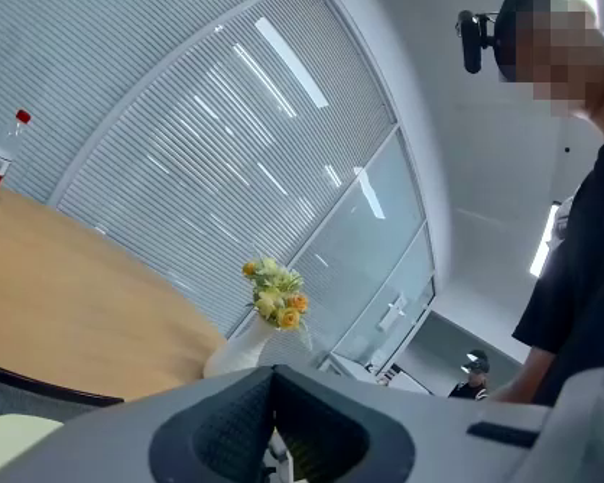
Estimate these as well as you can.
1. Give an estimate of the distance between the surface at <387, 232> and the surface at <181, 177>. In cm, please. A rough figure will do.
Approx. 157 centimetres.
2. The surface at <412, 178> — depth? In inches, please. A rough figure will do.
Approx. 71 inches.
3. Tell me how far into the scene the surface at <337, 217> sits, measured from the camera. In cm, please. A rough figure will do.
Approx. 138 centimetres.
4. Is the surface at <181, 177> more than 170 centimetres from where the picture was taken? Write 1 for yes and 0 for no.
0
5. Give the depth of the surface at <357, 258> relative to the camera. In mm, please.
Approx. 1648 millimetres.
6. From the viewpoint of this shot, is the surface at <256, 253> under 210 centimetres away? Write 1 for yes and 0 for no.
1
